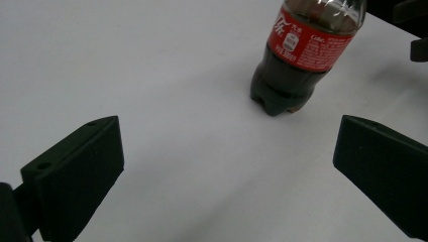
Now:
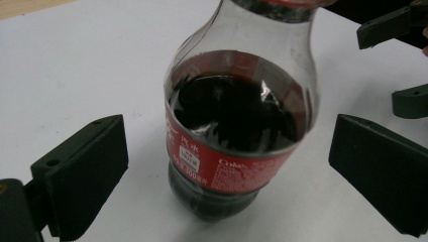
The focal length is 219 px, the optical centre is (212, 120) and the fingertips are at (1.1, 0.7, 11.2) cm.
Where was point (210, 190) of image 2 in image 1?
[295, 66]
